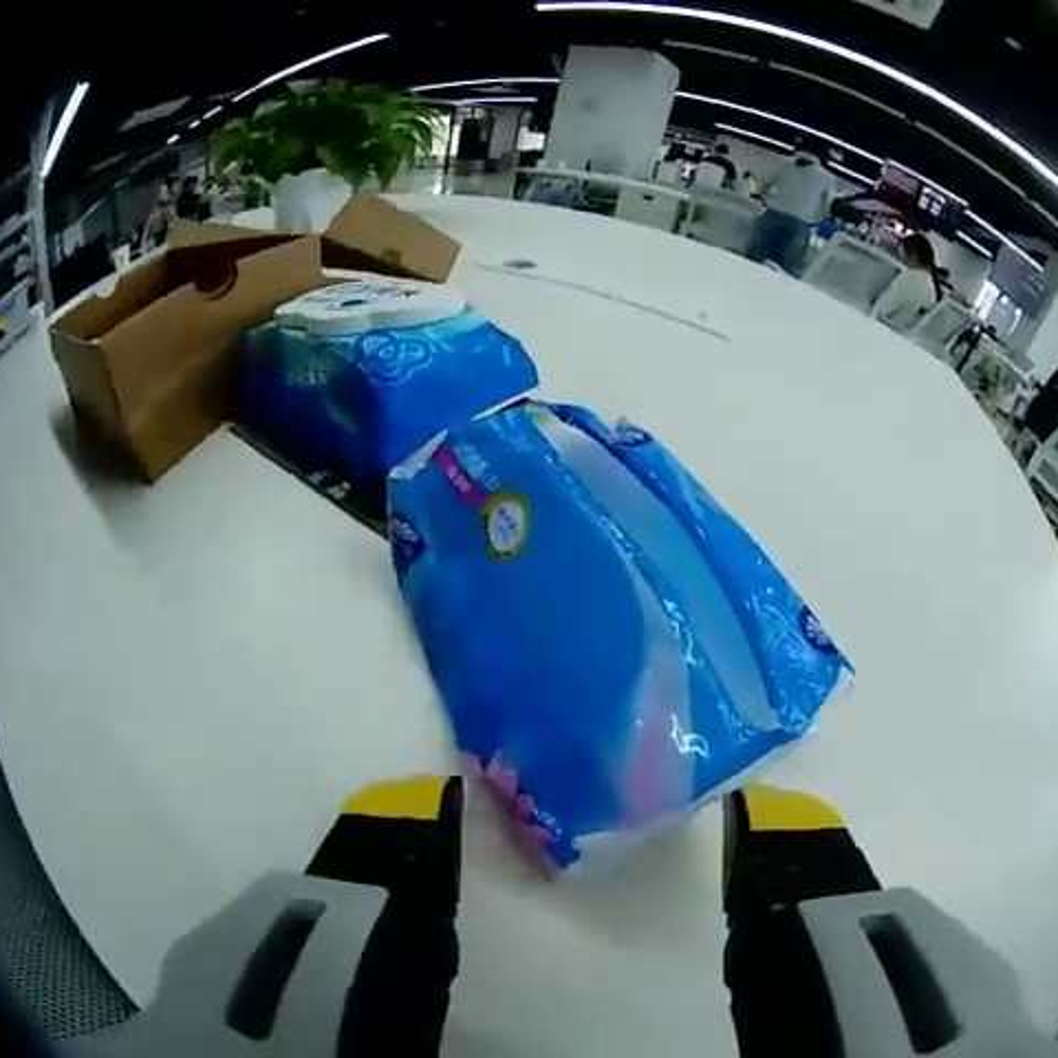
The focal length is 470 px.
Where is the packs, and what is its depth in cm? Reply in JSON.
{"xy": [607, 618], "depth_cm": 10.4}
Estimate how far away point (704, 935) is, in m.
0.102
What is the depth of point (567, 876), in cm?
11.0
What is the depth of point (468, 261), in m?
0.431
